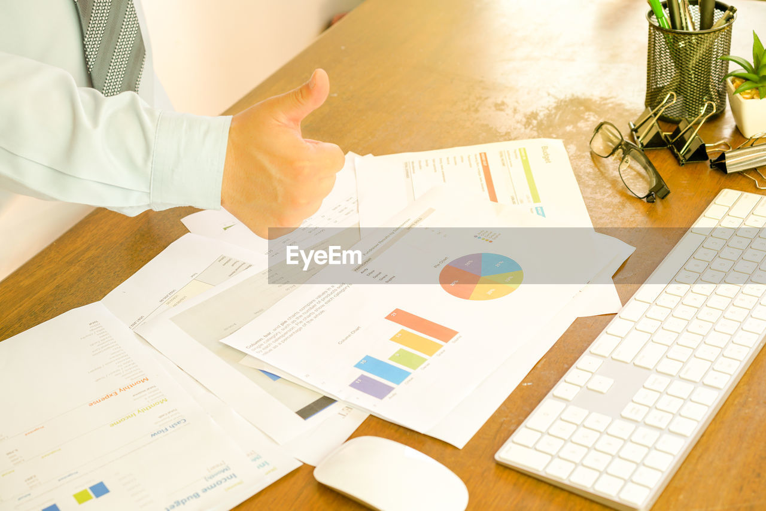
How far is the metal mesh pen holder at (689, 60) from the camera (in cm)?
89.5
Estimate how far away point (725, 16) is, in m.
0.88
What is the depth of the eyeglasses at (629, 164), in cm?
86.3
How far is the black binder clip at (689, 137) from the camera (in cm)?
86.1
